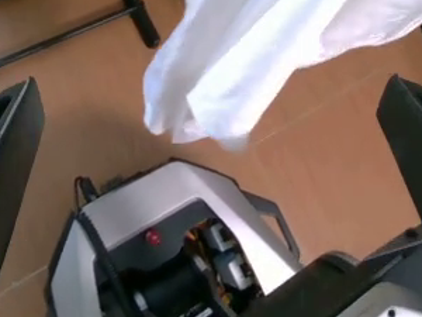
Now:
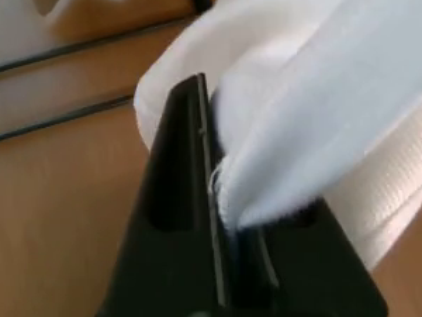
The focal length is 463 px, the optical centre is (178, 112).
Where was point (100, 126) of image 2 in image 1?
[25, 72]
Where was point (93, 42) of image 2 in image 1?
out of view
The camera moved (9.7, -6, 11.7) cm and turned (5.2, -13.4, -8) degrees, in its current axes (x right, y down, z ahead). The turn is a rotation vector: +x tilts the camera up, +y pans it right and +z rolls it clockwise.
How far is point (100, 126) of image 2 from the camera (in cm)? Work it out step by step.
Match in image 1: (25, 72)
Lens distortion: small
Without the rotation = (25, 72) rotated by (-5.2, 13.4, 8) degrees = (142, 103)
Disparity in x = 142 − 100 = 42 px
Pixels from centre = 142 − 178 = -36 px
Depth = (focal length × move right − pixels from centre × move ahead) ÷ disparity = (463 × 9.7 − (-36) × 11.7) ÷ 42 = (4491.1 − (-421.2)) ÷ 42 = 4912.3 ÷ 42 = 117.0 cm
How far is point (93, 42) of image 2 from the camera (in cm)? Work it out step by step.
Match in image 1: out of view, so can't triangulate
Depth by eye ≈ 117.2 cm
